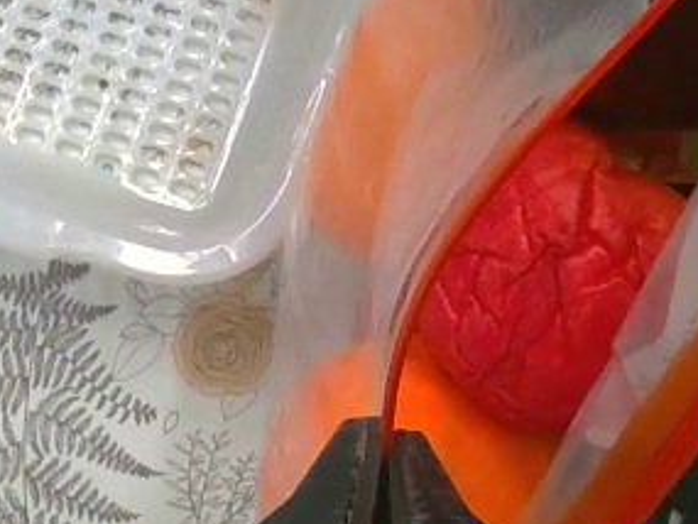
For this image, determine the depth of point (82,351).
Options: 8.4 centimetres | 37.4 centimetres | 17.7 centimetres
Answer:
37.4 centimetres
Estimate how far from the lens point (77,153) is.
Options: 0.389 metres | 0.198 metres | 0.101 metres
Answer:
0.389 metres
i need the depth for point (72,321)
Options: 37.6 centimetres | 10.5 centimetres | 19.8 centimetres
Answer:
37.6 centimetres
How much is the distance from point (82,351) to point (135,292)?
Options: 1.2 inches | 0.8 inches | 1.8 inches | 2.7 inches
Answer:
1.2 inches
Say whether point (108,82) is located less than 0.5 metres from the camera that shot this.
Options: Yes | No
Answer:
Yes
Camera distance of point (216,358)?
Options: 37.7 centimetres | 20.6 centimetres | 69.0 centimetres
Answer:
37.7 centimetres
